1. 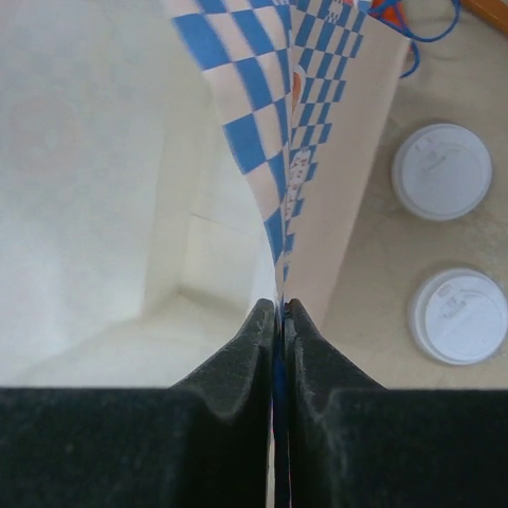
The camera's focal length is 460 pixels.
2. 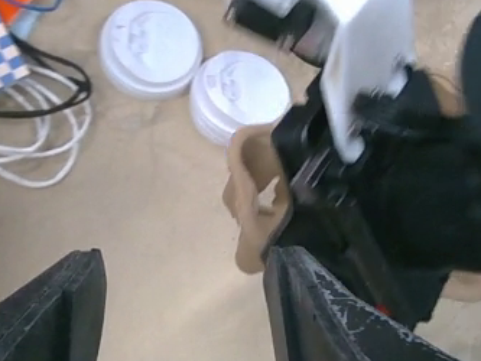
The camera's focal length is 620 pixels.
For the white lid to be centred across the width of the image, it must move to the right.
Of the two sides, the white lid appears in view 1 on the right.
